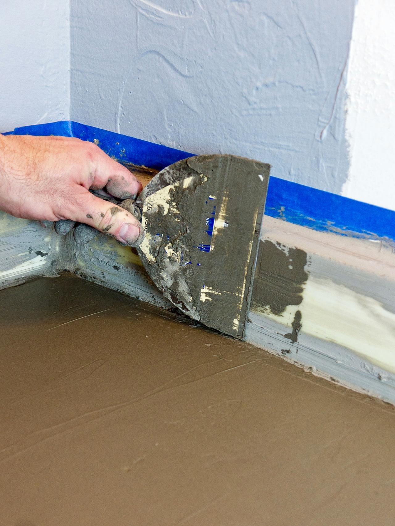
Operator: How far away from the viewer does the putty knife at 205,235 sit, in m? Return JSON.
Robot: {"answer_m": 0.594}
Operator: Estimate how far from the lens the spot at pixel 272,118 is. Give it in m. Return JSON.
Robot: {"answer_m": 0.579}
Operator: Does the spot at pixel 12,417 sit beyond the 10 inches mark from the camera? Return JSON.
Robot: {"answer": true}
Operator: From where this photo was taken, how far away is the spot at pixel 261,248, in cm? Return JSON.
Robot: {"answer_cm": 58.0}
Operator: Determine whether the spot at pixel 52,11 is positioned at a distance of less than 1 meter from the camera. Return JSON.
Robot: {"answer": true}
